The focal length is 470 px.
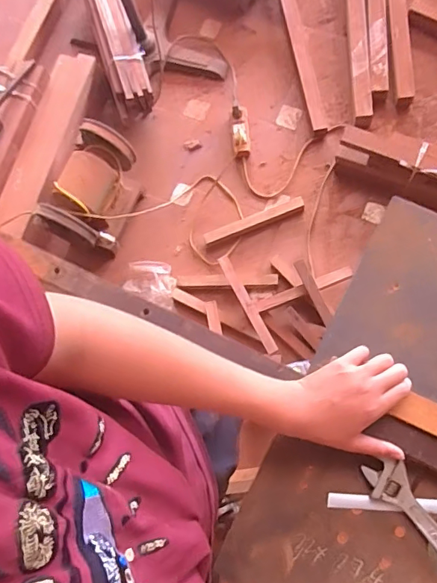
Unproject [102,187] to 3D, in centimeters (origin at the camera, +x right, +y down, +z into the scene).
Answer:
(-32.7, -28.9, 151.5)

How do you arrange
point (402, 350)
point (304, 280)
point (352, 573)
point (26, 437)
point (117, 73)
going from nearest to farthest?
point (26, 437) < point (352, 573) < point (402, 350) < point (304, 280) < point (117, 73)

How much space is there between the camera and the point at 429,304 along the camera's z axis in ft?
1.798

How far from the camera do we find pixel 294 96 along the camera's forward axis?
1.687m

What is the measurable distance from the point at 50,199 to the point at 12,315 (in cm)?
123.1

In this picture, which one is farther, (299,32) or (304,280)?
(299,32)

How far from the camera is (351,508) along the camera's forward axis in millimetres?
483

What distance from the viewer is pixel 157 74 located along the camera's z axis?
5.823 feet

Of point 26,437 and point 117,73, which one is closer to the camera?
point 26,437

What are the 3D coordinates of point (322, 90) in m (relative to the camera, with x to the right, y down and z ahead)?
(0.363, -0.652, 1.666)

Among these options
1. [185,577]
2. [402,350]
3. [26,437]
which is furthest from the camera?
[402,350]

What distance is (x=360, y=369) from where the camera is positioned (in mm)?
473

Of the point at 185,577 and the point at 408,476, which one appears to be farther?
the point at 408,476

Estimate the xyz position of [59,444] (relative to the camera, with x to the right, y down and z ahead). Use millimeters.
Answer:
(-100, 100, 303)

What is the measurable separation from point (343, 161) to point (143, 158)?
653mm

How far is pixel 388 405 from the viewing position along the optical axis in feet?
1.503

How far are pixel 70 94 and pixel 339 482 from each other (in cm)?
156.9

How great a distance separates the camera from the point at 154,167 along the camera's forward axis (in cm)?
165.7

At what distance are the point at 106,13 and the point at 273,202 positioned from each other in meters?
0.802

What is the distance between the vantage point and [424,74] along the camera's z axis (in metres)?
1.632

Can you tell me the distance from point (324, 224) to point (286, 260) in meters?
0.170

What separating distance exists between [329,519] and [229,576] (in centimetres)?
13.0

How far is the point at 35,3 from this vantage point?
1.785 metres
